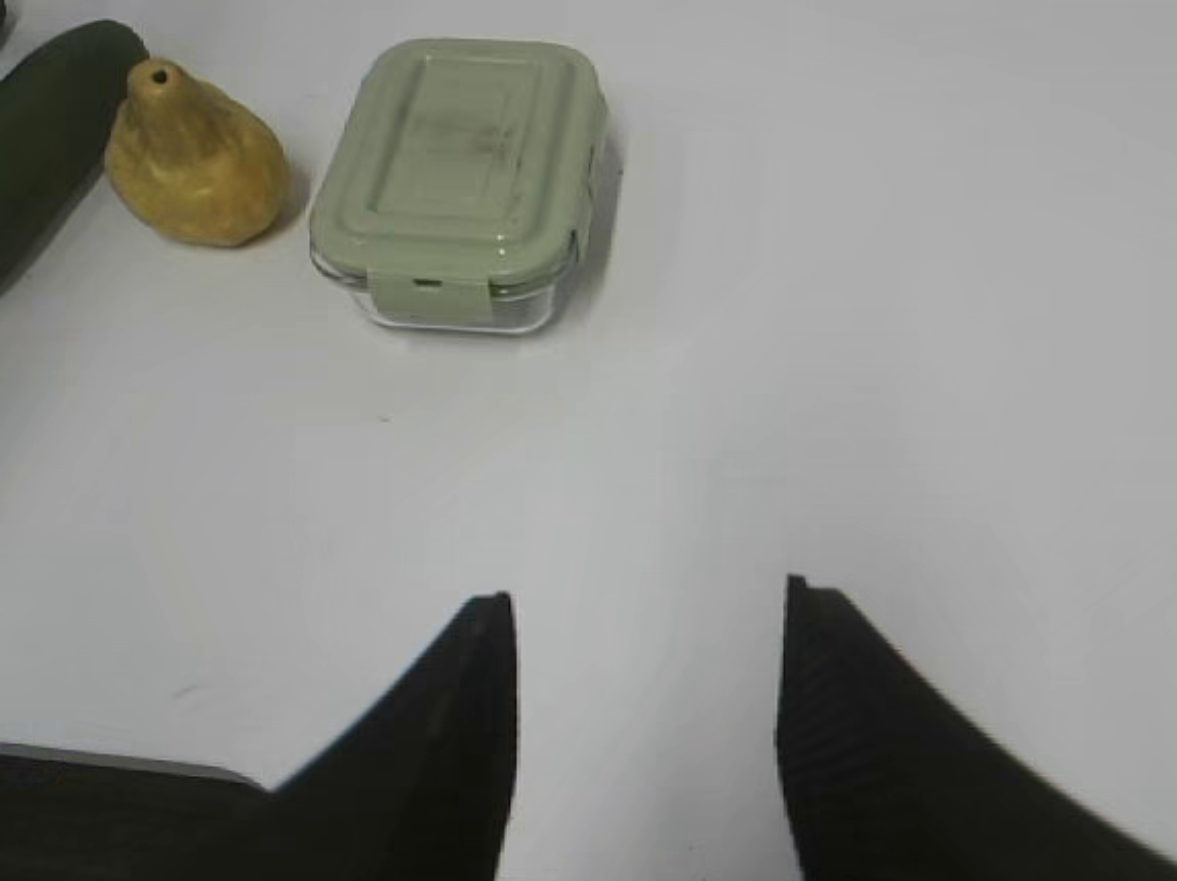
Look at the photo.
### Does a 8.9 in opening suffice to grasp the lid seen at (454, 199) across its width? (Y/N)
Y

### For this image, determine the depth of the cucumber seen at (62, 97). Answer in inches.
It's about 18.1 in away.

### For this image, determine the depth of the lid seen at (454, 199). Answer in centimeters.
Around 38.9 cm.

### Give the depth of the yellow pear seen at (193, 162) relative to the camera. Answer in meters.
Close to 0.413 m.

